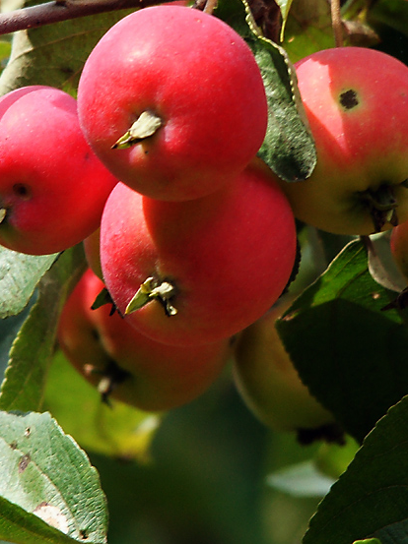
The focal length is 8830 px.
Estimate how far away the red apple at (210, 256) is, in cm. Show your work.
Edges: (100, 256), (295, 256)
Real size ≈ 3.5 cm
Size in the image = 295 − 100 = 195 px
Distance = focal length × real size / size in the image = 8830 × 3.5 / 195 = 158.5 cm
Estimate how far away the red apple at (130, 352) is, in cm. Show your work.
Edges: (61, 312), (208, 387)
Real size ≈ 3.2 cm
Size in the image = √((208 − 61)² + (387 − 312)²) = 165 px
Distance = focal length × real size / size in the image = 8830 × 3.2 / 165 = 171.2 cm
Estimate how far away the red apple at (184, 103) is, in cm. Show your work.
Edges: (172, 5), (172, 201)
Real size ≈ 3.5 cm
Size in the image = 201 − 5 = 196 px
Distance = focal length × real size / size in the image = 8830 × 3.5 / 196 = 157.7 cm
